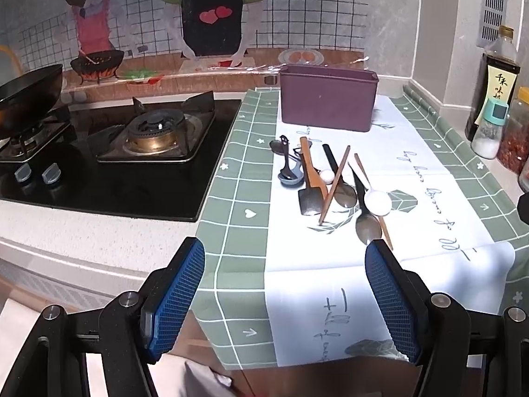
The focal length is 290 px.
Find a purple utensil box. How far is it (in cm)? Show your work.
Location: (319, 95)
Endpoints: (281, 92), (374, 102)
Apparent size = √((374 − 281)² + (102 − 92)²) = 94 px
Real size ≈ 18.1 cm
Distance = focal length × real size / apparent size = 290 × 18.1 / 94 = 55.8 cm
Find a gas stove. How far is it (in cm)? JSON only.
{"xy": [141, 161], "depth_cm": 44.8}
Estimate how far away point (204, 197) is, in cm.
38.1
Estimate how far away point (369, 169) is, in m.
0.442
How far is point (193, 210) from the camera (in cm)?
35.6
